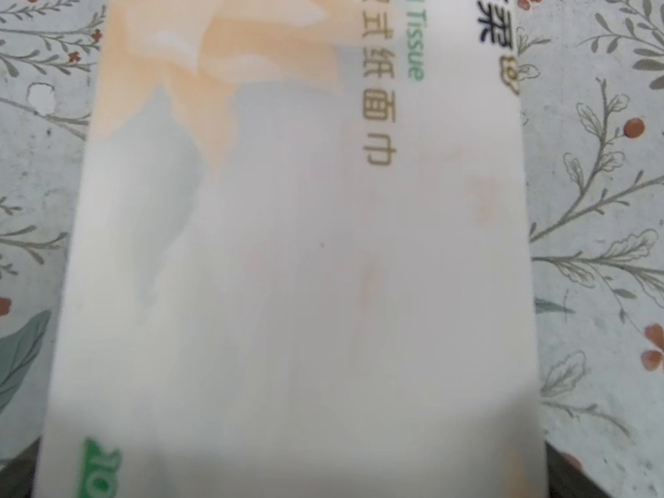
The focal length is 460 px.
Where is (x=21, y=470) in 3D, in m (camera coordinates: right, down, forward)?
(-0.055, 0.036, 0.080)

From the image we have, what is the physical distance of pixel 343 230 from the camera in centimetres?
8.3

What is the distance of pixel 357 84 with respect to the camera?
88mm

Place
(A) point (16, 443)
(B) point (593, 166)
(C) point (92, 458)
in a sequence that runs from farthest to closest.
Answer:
(B) point (593, 166) → (A) point (16, 443) → (C) point (92, 458)

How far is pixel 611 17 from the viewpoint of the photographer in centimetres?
15.4

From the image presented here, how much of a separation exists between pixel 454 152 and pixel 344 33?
3.1 cm

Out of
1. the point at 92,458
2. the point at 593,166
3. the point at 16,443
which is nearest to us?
the point at 92,458

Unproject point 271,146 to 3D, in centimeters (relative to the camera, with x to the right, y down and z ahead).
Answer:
(-1.2, -1.8, 8.4)

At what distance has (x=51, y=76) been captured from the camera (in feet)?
0.442

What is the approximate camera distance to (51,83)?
0.134 metres

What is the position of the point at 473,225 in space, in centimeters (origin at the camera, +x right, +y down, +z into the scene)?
(2.5, -0.4, 8.5)

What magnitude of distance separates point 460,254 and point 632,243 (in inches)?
3.40

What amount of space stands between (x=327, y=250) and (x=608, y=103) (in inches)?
4.72

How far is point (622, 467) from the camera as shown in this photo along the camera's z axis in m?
0.130

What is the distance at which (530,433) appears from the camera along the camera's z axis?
0.081m

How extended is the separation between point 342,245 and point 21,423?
0.101 metres

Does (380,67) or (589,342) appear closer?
(380,67)

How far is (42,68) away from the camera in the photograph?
135 mm

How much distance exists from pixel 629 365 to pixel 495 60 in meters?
0.092

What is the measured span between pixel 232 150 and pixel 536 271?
0.318ft

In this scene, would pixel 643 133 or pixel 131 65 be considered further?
pixel 643 133

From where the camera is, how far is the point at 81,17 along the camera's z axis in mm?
139
